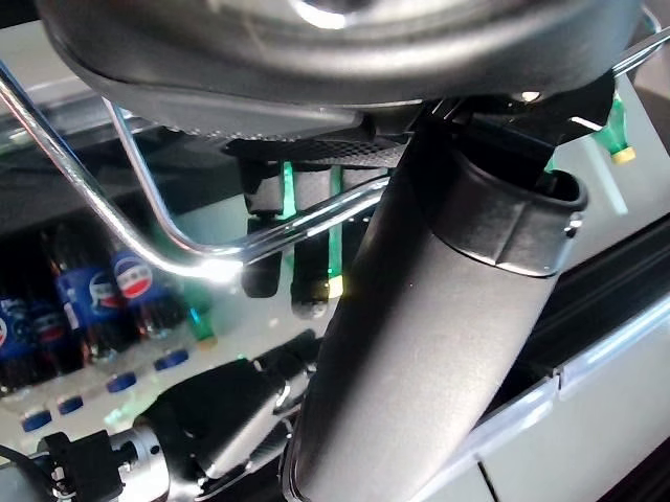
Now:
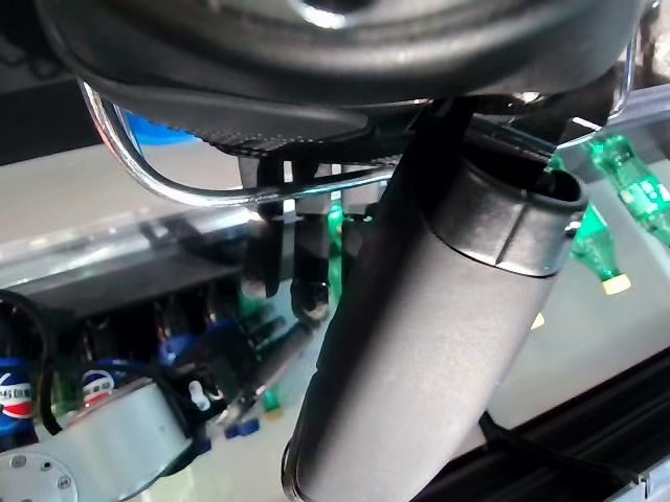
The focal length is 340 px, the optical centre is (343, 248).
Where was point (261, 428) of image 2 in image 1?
[190, 357]
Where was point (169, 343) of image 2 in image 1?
[66, 278]
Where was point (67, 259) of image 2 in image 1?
out of view
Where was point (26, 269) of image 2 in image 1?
out of view
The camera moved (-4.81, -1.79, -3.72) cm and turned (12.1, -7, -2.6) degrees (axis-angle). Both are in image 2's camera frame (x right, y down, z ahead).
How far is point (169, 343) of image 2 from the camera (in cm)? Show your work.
Match in image 1: (66, 278)
Lens distortion: small
With the camera's turn undone = (66, 278) rotated by (-12.1, 7, 2.6) degrees = (118, 336)
Disparity in x = 118 - 169 = -51 px
Pixels from centre = 118 - 343 = -225 px
Depth = (focal length * move right - pixels from centre * move ahead) / disparity = (340 * (-4.81) - (-225) * (-3.72)) / (-51) = (-1635.4 - 837) / (-51) = -2472.4 / (-51) = 48.5 cm
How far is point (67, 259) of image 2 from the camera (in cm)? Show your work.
Match in image 1: out of view, so can't triangulate
Estimated depth ~ 35.7 cm
